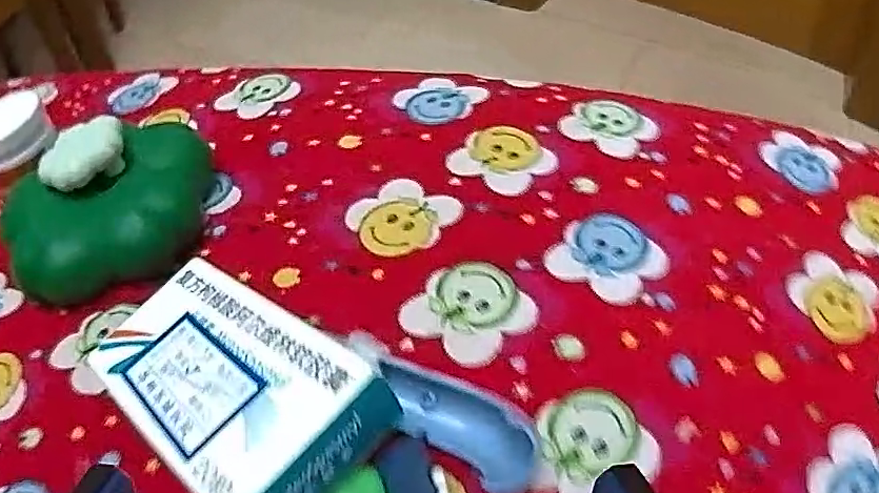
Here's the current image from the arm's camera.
What width must the gripper clear to close on the box (mm)? Number only.
49
distance camera the red flowered cloth
I need it in mm. Number only.
185
